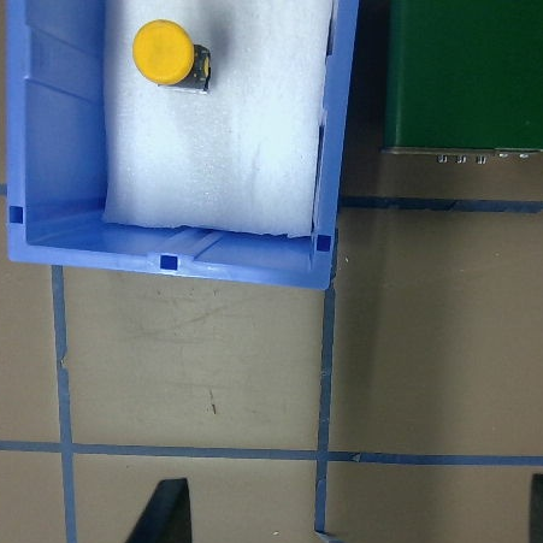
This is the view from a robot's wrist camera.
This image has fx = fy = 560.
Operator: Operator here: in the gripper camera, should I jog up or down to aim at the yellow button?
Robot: up
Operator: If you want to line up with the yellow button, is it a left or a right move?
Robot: left
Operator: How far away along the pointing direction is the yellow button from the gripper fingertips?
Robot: 216 millimetres
